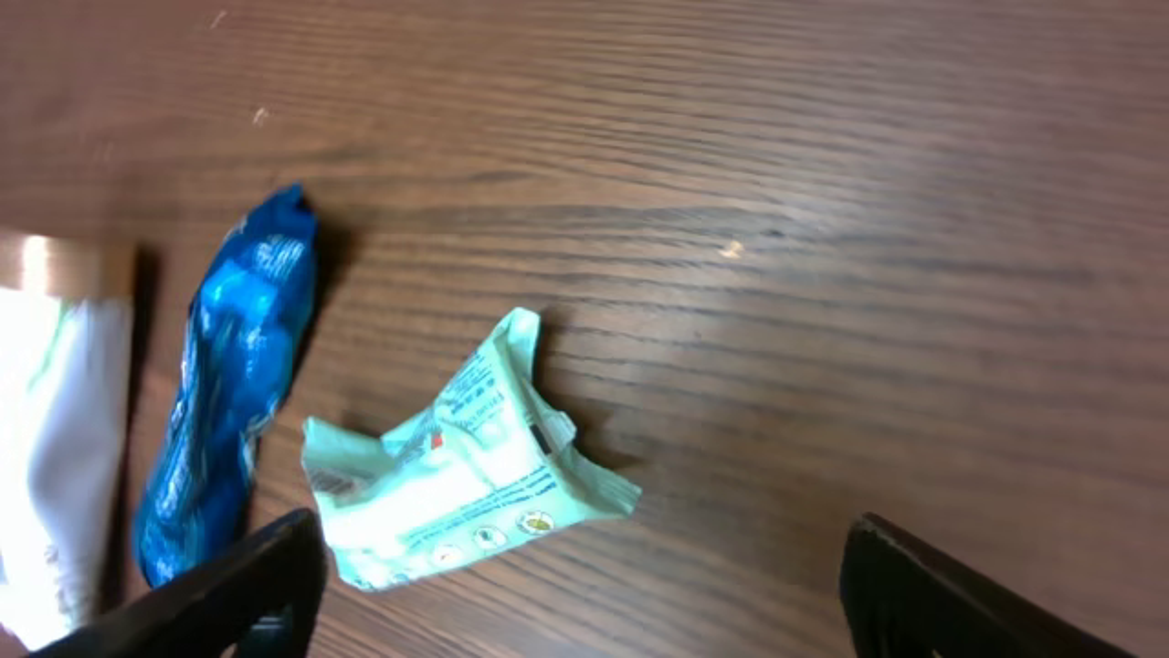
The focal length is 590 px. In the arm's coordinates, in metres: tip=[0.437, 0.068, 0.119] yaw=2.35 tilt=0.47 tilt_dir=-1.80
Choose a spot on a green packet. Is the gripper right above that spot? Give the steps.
Green packet: pixel (472, 481)
Spot straight below the gripper: (672, 412)
Offset right in the image: about -0.059 m
Offset up in the image: about -0.018 m
Image right, in the arm's axes = (cos(yaw), sin(yaw)) = (cos(2.35), sin(2.35)) = (-0.703, 0.711)
Image up, in the arm's axes = (-sin(yaw), cos(yaw)) = (-0.711, -0.703)
Move = offset right * image right + offset up * image up = -0.059 * (-0.703, 0.711) + (-0.018) * (-0.711, -0.703) = (0.054, -0.029) m
New position = tip + move = (0.437, 0.068) + (0.054, -0.029) = (0.491, 0.039) m
Distance to move = sqrt(0.054^2 + (-0.029)^2) = 0.061 m
Lined up (within 0.02 m)? 0.061 >= 0.02, so no
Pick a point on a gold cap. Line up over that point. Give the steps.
Gold cap: pixel (50, 265)
Spot straight below the gripper: (672, 412)
Offset right in the image: about -0.259 m
Offset up in the image: about 0.055 m
Image right, in the arm's axes = (cos(yaw), sin(yaw)) = (cos(2.35), sin(2.35)) = (-0.703, 0.711)
Image up, in the arm's axes = (-sin(yaw), cos(yaw)) = (-0.711, -0.703)
Move = offset right * image right + offset up * image up = -0.259 * (-0.703, 0.711) + 0.055 * (-0.711, -0.703) = (0.143, -0.223) m
New position = tip + move = (0.437, 0.068) + (0.143, -0.223) = (0.580, -0.155) m
Distance to move = sqrt(0.143^2 + (-0.223)^2) = 0.265 m
Lined up before moving (within 0.02 m)? 0.265 >= 0.02, so no
